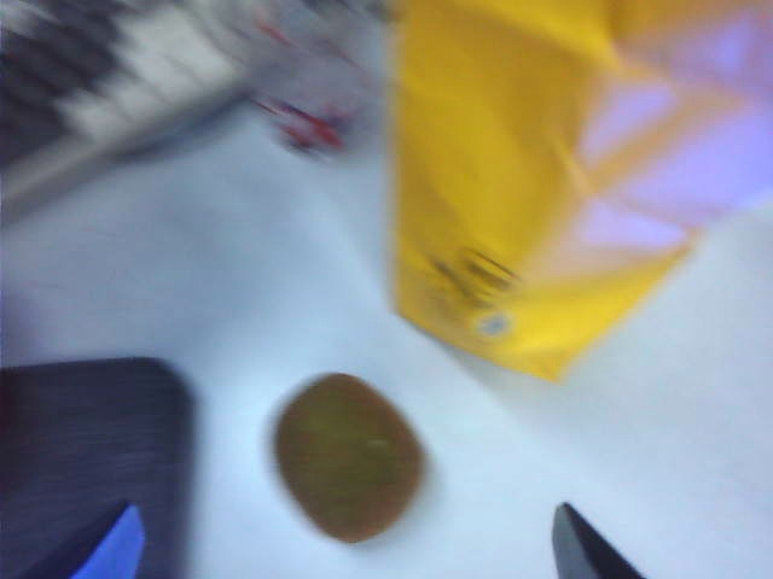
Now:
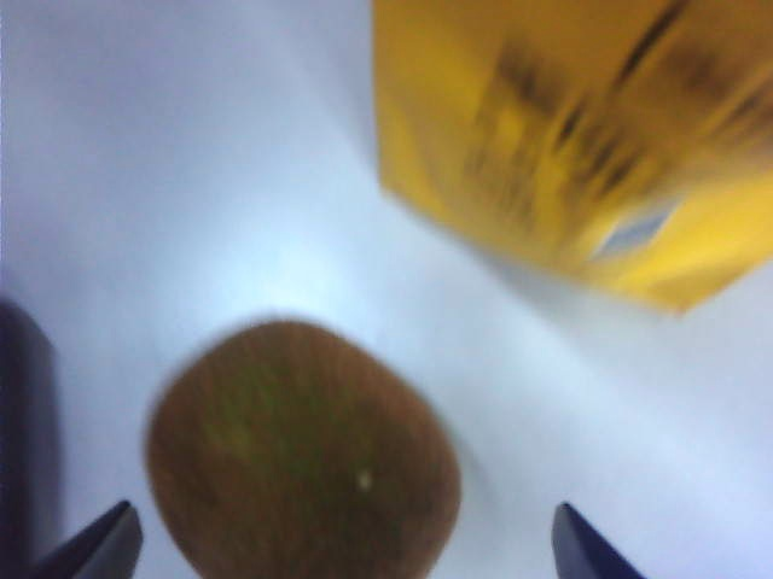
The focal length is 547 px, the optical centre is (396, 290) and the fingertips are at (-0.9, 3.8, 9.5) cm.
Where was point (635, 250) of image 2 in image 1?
[502, 335]
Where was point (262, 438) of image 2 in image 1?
[330, 422]
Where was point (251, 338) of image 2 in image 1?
[325, 380]
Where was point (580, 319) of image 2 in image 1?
[503, 386]
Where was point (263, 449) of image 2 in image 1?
[330, 427]
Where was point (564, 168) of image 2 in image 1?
[457, 295]
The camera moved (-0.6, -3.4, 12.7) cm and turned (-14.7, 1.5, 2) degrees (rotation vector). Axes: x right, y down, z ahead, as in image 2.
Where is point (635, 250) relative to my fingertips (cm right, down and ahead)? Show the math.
Same point in image 1: (502, 335)
Lens distortion: small
Without the rotation = (502, 335) rotated by (14.7, -1.5, -2) degrees = (487, 190)
Shift in x = 487 - 635 = -148 px
Pixels from centre = 487 - 396 = 91 px
Depth = (focal length * move right - pixels from centre * move ahead) / shift = (547 * (-0.6) - 91 * 12.7) / (-148) = (-328.2 - 1155.7) / (-148) = -1483.9 / (-148) = 10.0 cm
Right of the camera = (x - centre x) * depth / focal length = (635 - 396) * 10.0 / 547 = 4.4 cm
Down from the camera = (y - centre y) * depth / focal length = (250 - 290) * 10.0 / 547 = -0.7 cm
From the fingertips = (right, down, depth) - fingertips = (4.4, -0.7, 10.0) - (-0.9, 3.8, 9.5) = (5.3, -4.5, 0.5) cm
Between the fingers? no
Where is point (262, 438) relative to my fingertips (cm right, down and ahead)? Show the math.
Same point in image 1: (330, 422)
Lens distortion: small
Without the rotation = (330, 422) rotated by (14.7, -1.5, -2) degrees = (320, 282)
Shift in y = 282 - 438 = -156 px
Pixels from centre = 282 - 290 = -8 px
Depth = (focal length * move down - pixels from centre * move ahead) / shift = (547 * (-3.4) - (-8) * 12.7) / (-156) = (-1859.8 - (-101.6)) / (-156) = -1758.2 / (-156) = 11.3 cm
Right of the camera = (x - centre x) * depth / focal length = (262 - 396) * 11.3 / 547 = -2.8 cm
Down from the camera = (y - centre y) * depth / focal length = (438 - 290) * 11.3 / 547 = 3.1 cm
From the fingertips = (right, down, depth) - fingertips = (-2.8, 3.1, 11.3) - (-0.9, 3.8, 9.5) = (-1.9, -0.7, 1.8) cm
Between the fingers? no
